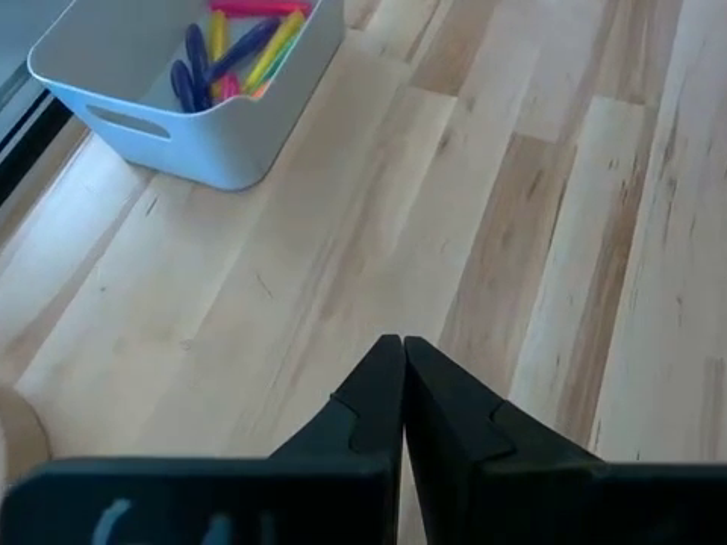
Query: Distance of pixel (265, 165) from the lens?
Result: 0.329 metres
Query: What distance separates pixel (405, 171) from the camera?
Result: 0.326 metres
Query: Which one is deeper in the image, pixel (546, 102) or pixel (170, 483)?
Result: Pixel (546, 102)
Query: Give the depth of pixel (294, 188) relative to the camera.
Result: 0.328 metres
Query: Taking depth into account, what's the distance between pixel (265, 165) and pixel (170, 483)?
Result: 0.312 metres
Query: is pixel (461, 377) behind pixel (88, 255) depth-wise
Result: No
